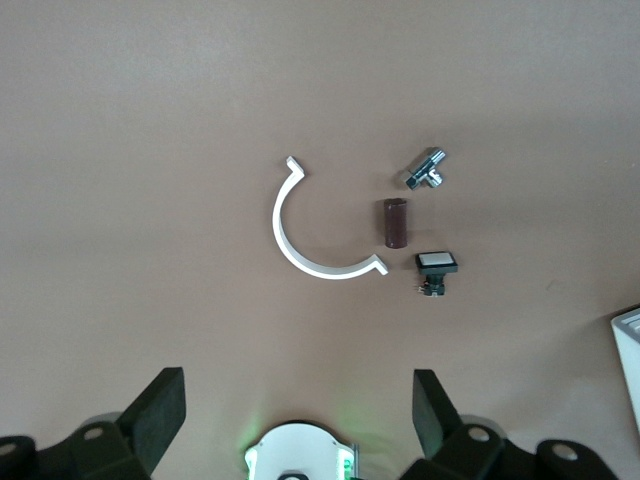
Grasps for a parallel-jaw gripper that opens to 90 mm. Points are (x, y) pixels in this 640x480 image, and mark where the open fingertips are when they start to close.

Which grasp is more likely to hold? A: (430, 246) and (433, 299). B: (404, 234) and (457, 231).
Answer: A

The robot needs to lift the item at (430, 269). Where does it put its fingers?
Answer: [[408, 269], [459, 265]]

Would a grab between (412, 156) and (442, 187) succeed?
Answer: Yes

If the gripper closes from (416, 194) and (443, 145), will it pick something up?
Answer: Yes

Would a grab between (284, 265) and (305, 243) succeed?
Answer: Yes

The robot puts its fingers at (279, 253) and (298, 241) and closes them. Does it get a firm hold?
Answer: Yes

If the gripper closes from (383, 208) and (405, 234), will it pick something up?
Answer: No

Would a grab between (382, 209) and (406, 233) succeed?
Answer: No

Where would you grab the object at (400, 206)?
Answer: [[376, 223], [412, 220]]

